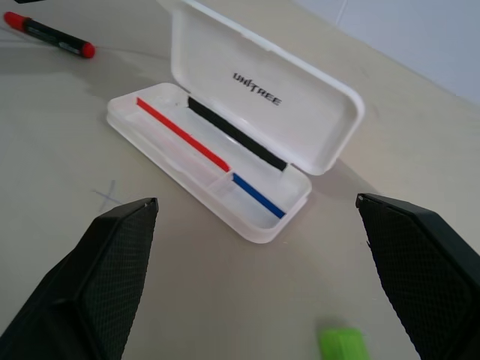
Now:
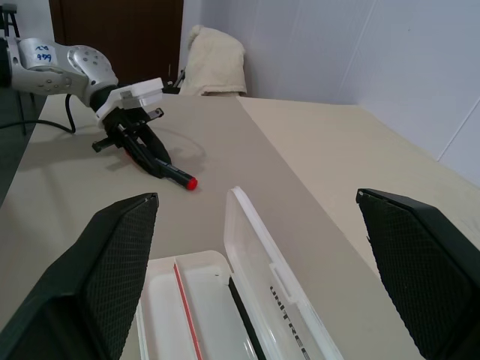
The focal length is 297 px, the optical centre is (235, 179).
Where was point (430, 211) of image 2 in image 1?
on the gripper
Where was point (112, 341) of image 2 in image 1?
on the gripper
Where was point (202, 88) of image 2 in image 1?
out of view
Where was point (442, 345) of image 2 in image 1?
on the gripper
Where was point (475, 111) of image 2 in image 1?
out of view
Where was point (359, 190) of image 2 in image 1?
on the gripper
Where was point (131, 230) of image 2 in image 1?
on the gripper
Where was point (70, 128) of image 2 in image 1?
out of view
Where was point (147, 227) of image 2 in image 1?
on the gripper
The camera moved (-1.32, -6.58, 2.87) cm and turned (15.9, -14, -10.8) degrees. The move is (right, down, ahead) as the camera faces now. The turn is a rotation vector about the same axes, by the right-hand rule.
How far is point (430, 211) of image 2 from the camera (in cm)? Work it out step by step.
Match in image 1: it moves with the camera, so can't triangulate
Estimated depth ≈ 7.4 cm
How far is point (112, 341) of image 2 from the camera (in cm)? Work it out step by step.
Match in image 1: it moves with the camera, so can't triangulate
Estimated depth ≈ 6.7 cm
